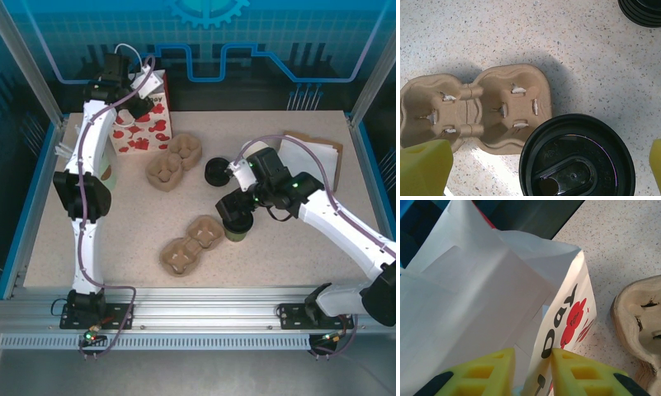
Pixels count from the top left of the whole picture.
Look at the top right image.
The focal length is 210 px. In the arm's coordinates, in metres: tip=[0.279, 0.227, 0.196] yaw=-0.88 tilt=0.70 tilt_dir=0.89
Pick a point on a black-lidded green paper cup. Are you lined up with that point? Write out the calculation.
Black-lidded green paper cup: pixel (588, 147)
Where the gripper would land, going straight down: (564, 137)
Offset right in the image: about 0.017 m
Offset up in the image: about -0.008 m
Image right, in the arm's axes = (cos(yaw), sin(yaw)) = (cos(-0.88), sin(-0.88)) = (0.637, -0.771)
Image up, in the arm's axes = (-sin(yaw), cos(yaw)) = (0.771, 0.637)
Move = offset right * image right + offset up * image up = 0.017 * (0.637, -0.771) + (-0.008) * (0.771, 0.637) = (0.005, -0.018) m
Target = tip + move = (0.279, 0.227) + (0.005, -0.018) = (0.284, 0.209) m
Distance to move = sqrt(0.005^2 + (-0.018)^2) = 0.019 m
Lined up (within 0.02 m)? 0.019 < 0.02, so yes
